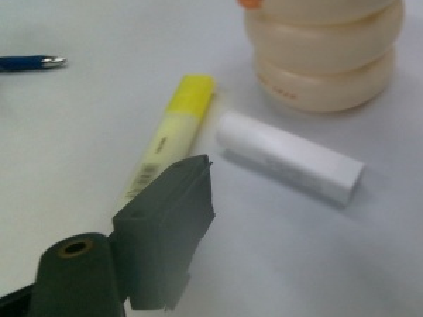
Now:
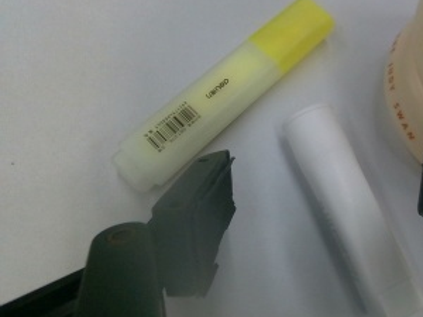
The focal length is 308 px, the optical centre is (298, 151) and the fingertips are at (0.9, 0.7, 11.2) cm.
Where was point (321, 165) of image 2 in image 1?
[253, 138]
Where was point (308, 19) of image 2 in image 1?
[195, 83]
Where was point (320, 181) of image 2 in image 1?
[259, 147]
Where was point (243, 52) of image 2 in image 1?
[166, 119]
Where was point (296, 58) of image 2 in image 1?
[202, 106]
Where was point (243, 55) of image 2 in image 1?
[167, 120]
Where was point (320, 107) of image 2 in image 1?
[230, 112]
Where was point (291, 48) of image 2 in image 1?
[195, 102]
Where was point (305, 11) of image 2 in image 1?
[191, 81]
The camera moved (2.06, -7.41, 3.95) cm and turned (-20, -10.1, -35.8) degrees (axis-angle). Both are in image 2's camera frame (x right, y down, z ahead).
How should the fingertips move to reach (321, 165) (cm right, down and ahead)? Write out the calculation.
Match in image 1: (253, 138)
Lens distortion: small
Corrected for the turn = (253, 138) rotated by (20, 10.1, 35.8) degrees = (355, 22)
Shift in y = 22 − 165 = -143 px
Pixels from centre = 22 − 151 = -129 px
Depth = (focal length × move down − pixels from centre × move ahead) ÷ shift = (308 × (-7.41) − (-129) × 3.95) ÷ (-143) = (-2282.28 − (-509.55)) ÷ (-143) = -1772.73 ÷ (-143) = 12.4 cm
Right of the camera = (x − centre x) × depth ÷ focal length = (321 − 298) × 12.4 ÷ 308 = 0.9 cm
Down from the camera = (y − centre y) × depth ÷ focal length = (165 − 151) × 12.4 ÷ 308 = 0.6 cm
From the fingertips = (right, down, depth) − fingertips = (0.9, 0.6, 12.4) − (0.9, 0.7, 11.2) = (0.0, -0.1, 1.2) cm
Would closing now pinch that exact spot? maybe
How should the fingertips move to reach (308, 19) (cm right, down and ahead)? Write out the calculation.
Match in image 1: (195, 83)
Lens distortion: small
Corrected for the turn = (195, 83) rotated by (20, 10.1, 35.8) degrees = (340, -75)
Shift in y = -75 − 19 = -94 px
Pixels from centre = -75 − 151 = -226 px
Depth = (focal length × move down − pixels from centre × move ahead) ÷ shift = (308 × (-7.41) − (-226) × 3.95) ÷ (-94) = (-2282.28 − (-892.7)) ÷ (-94) = -1389.58 ÷ (-94) = 14.8 cm
Right of the camera = (x − centre x) × depth ÷ focal length = (308 − 298) × 14.8 ÷ 308 = 0.5 cm
Down from the camera = (y − centre y) × depth ÷ focal length = (19 − 151) × 14.8 ÷ 308 = -6.3 cm
From the fingertips = (right, down, depth) − fingertips = (0.5, -6.3, 14.8) − (0.9, 0.7, 11.2) = (-0.4, -7.0, 3.6) cm
Would closing now pinch that exact spot? no
